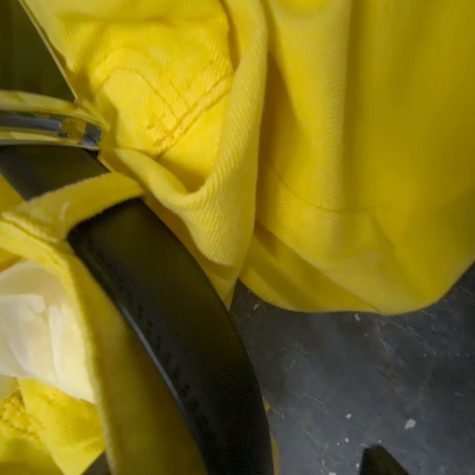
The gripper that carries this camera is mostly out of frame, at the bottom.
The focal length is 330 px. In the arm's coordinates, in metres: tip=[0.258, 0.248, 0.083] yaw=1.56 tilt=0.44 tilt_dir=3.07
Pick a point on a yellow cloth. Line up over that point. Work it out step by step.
Yellow cloth: pixel (343, 122)
Where the gripper would land: (248, 376)
Offset right in the picture ≈ 0.028 m
Offset up in the picture ≈ 0.095 m
Picture right, in the arm's axes = (cos(yaw), sin(yaw)) = (cos(1.56), sin(1.56)) = (0.011, 1.000)
Picture up, in the arm's axes = (-sin(yaw), cos(yaw)) = (-1.000, 0.011)
Move = offset right × picture right + offset up × picture up = 0.028 × (0.011, 1.000) + 0.095 × (-1.000, 0.011) = (-0.095, 0.029) m
Goal = tip + move = (0.258, 0.248) + (-0.095, 0.029) = (0.163, 0.277) m
Length of the move = √((-0.095)² + 0.029²) = 0.099 m
Already lined up (within 0.02 m)? 0.099 ≥ 0.02, so no
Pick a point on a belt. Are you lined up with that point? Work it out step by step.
Belt: pixel (1, 97)
Where the gripper would land: (248, 376)
Offset right in the picture ≈ -0.073 m
Offset up in the picture ≈ 0.096 m
Picture right, in the arm's axes = (cos(yaw), sin(yaw)) = (cos(1.56), sin(1.56)) = (0.011, 1.000)
Picture up, in the arm's axes = (-sin(yaw), cos(yaw)) = (-1.000, 0.011)
Move = offset right × picture right + offset up × picture up = -0.073 × (0.011, 1.000) + 0.096 × (-1.000, 0.011) = (-0.097, -0.072) m
Goal = tip + move = (0.258, 0.248) + (-0.097, -0.072) = (0.161, 0.176) m
Length of the move = √((-0.097)² + (-0.072)²) = 0.121 m
Lined up (within 0.02 m)? 0.121 ≥ 0.02, so no
